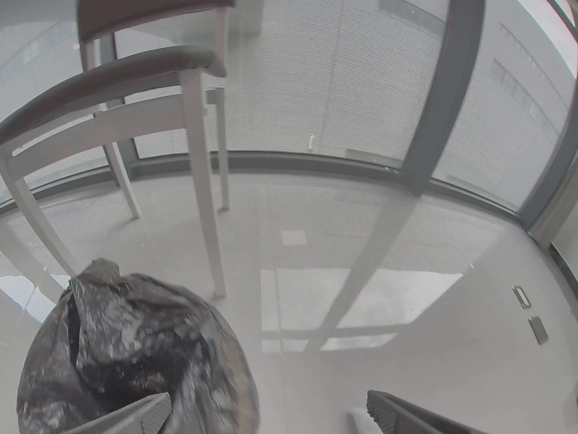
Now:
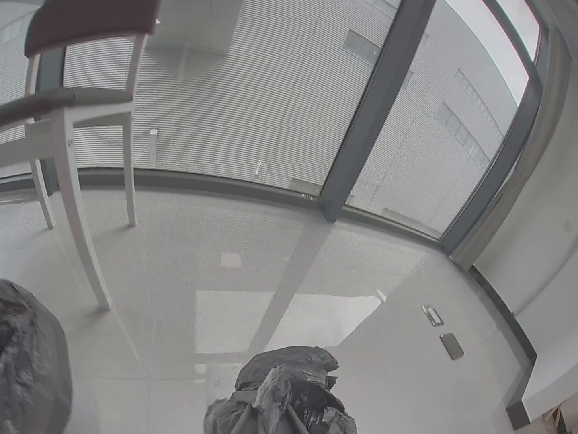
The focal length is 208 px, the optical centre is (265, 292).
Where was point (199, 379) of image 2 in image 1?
[332, 363]
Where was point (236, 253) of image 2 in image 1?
[338, 231]
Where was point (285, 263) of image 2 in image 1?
[386, 241]
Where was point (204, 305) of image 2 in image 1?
[322, 287]
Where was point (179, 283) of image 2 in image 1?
[292, 265]
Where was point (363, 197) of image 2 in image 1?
[444, 168]
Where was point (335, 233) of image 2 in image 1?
[420, 207]
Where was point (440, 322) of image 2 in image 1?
[528, 305]
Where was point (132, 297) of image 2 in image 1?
[247, 281]
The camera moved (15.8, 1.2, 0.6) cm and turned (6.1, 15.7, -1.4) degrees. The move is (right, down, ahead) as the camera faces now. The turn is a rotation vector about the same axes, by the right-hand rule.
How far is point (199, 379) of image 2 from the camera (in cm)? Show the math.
Match in image 1: (332, 363)
Lens distortion: too large to triangulate
Depth by eye ≈ 40.2 cm
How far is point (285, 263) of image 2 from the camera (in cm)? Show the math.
Match in image 1: (386, 241)
Lens distortion: too large to triangulate
Depth by eye ≈ 75.0 cm
